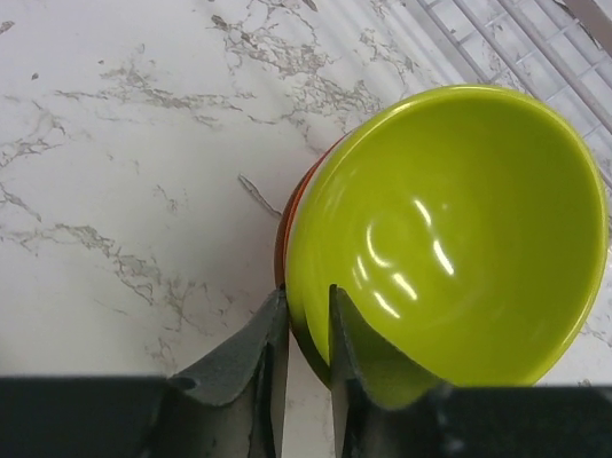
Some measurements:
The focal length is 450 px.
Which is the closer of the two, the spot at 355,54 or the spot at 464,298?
the spot at 464,298
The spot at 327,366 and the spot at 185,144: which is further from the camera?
the spot at 185,144
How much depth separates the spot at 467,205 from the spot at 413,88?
approx. 11.2 cm
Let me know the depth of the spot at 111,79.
approx. 27.7 cm
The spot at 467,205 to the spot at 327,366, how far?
approx. 8.6 cm
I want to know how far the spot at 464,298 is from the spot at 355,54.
approx. 18.2 cm
